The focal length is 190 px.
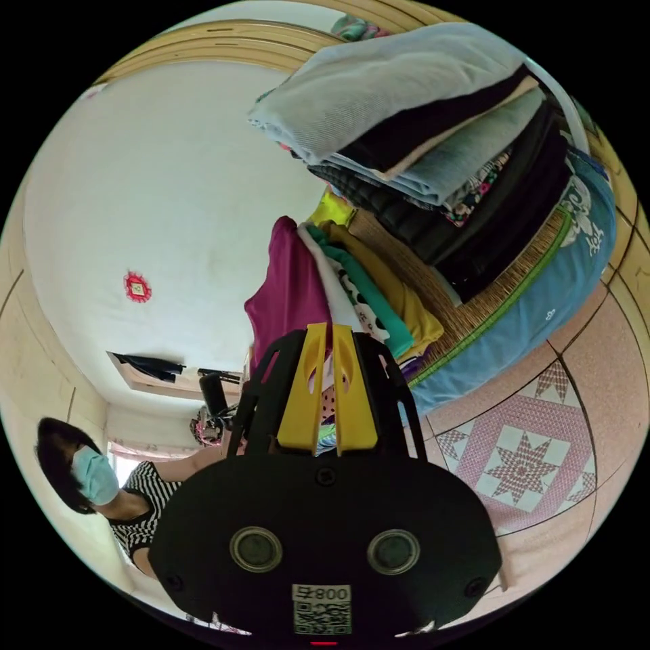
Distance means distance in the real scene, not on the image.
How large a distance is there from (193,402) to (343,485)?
372.1 cm

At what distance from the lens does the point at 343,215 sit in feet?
2.363

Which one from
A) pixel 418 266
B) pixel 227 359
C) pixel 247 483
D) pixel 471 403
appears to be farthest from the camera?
pixel 227 359

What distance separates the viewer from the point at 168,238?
88.4 centimetres

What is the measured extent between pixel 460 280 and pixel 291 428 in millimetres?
327

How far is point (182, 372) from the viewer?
2.166 m

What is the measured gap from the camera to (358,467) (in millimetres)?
47

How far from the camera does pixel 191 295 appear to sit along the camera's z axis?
50.03 inches

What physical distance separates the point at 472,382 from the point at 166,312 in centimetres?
193.8

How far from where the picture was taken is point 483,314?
25.4 cm

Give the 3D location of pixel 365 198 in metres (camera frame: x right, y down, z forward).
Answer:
(0.062, -0.189, 0.225)

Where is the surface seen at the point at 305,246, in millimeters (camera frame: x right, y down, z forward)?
(-32, -169, 351)

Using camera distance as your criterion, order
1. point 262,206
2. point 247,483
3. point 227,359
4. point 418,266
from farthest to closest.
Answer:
point 227,359 > point 262,206 > point 418,266 > point 247,483

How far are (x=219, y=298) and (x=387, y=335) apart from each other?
1469 mm

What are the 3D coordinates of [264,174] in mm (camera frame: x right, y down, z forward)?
(-315, -869, 807)

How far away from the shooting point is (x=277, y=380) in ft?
0.263

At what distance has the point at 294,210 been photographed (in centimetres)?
103.0

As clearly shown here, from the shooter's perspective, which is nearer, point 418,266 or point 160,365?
point 418,266

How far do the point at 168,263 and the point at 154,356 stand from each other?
130.1cm

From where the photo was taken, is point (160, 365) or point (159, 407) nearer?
point (160, 365)

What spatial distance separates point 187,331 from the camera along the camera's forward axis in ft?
5.086

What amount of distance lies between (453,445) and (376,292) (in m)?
0.907
